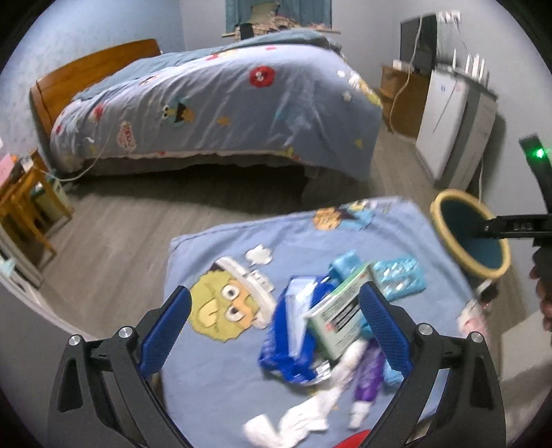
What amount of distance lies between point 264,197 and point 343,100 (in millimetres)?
456

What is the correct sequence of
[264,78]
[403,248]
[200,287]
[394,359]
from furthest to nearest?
1. [264,78]
2. [403,248]
3. [200,287]
4. [394,359]

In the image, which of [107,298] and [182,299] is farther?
[107,298]

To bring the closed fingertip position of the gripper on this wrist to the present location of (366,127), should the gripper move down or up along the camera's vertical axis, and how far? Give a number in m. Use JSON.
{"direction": "up", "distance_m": 0.311}

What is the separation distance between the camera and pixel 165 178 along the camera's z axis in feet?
3.08

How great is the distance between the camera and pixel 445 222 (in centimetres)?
45.3

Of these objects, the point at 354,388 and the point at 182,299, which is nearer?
the point at 182,299

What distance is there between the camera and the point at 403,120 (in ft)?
3.80

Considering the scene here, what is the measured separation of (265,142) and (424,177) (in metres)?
0.86

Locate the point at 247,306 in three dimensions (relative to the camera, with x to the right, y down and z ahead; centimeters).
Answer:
(-4.2, 11.7, 29.5)

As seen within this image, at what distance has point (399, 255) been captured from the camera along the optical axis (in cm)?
33.3

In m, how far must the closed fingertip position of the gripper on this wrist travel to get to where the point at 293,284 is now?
0.15

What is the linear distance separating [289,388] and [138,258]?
66.2cm

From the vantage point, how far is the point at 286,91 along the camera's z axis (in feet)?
1.66

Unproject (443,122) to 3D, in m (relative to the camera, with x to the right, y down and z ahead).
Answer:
(0.789, -0.494, 0.674)

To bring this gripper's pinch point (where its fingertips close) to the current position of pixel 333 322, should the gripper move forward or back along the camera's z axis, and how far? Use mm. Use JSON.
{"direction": "forward", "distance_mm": 86}

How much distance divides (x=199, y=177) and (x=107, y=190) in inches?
24.94

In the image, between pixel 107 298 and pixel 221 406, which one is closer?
pixel 221 406

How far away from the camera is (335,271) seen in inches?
11.62

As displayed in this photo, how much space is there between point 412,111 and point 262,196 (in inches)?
49.03

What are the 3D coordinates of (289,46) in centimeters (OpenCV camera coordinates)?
(4.4, -60.0, 51.1)

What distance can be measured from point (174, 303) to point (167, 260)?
0.62 metres

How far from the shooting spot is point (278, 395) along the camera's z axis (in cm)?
20.7

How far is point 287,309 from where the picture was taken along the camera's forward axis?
0.26m

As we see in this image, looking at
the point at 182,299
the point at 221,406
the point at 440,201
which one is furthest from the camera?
the point at 440,201

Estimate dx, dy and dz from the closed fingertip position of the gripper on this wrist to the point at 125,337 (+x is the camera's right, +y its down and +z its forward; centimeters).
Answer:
(-5.8, 0.8, -7.2)

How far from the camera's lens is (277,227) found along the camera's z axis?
0.39 metres
